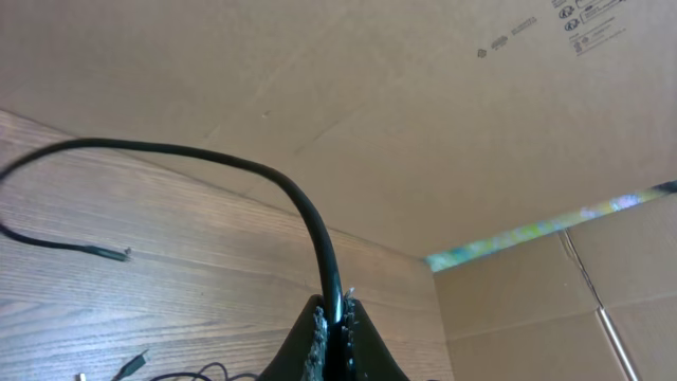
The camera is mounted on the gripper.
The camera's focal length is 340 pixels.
Give me the difference in range between pixel (x=410, y=169) and pixel (x=318, y=320), the first being farther. Tell me briefly.

61.3 centimeters.

Give me the difference in range between pixel (x=240, y=258) and pixel (x=289, y=82), the first being farther. Tell me briefly.

17.7 centimeters.

How far into the scene is pixel (x=28, y=265), counting from the camera? Answer in a sentence.

I'd say 43.6 centimeters.

